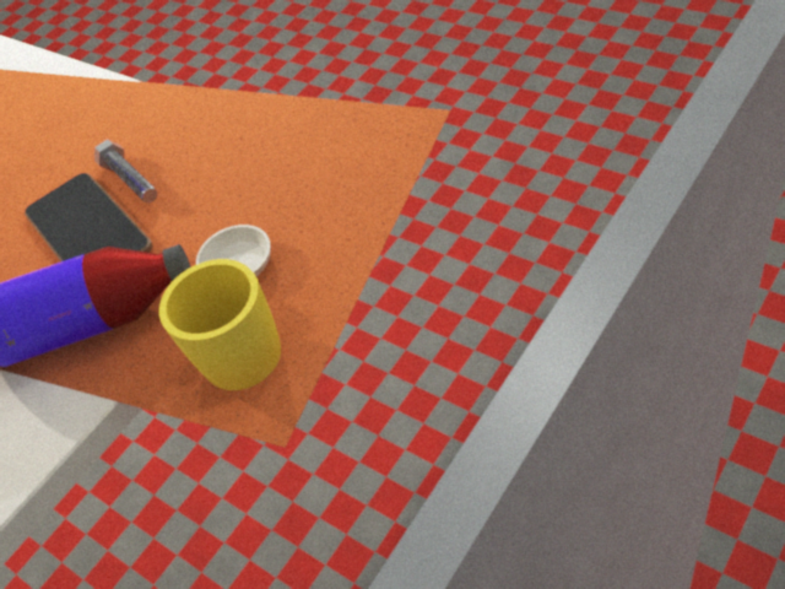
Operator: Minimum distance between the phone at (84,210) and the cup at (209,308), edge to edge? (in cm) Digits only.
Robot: 12.4
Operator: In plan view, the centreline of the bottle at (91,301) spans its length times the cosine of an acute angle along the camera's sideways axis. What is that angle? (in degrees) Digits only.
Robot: 16
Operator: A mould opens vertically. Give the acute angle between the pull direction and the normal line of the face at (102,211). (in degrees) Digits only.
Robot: 0
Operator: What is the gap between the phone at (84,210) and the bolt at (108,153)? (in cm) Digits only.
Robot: 1.2
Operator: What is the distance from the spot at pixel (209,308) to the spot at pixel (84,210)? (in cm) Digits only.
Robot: 22.1
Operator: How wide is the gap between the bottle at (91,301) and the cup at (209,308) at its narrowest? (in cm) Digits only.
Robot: 4.0
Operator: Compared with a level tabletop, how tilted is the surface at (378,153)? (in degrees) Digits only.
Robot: 0
